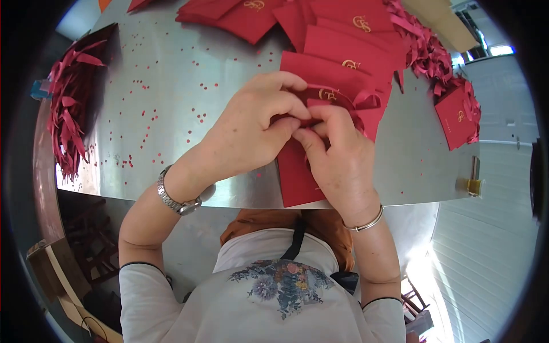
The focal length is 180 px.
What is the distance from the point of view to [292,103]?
0.15 meters

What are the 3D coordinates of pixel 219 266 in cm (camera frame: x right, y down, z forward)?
(-13.7, 20.4, 36.2)

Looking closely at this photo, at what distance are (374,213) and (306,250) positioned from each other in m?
0.20

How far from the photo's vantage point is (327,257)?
14.27 inches

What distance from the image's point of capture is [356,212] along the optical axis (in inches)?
6.96

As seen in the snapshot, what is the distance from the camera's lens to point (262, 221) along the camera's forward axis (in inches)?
15.56

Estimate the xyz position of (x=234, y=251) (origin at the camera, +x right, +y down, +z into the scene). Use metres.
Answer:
(-0.096, 0.158, 0.362)

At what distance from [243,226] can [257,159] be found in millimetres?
280

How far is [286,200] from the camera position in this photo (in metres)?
0.25

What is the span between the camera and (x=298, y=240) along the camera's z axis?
36.0cm

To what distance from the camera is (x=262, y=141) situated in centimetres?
14.6

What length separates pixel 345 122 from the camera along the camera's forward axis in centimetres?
14.5

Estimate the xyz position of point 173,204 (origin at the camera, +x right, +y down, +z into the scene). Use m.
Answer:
(-0.115, 0.027, 0.169)

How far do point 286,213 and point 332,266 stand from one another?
17.4cm

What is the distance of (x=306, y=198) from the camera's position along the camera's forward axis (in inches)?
10.04
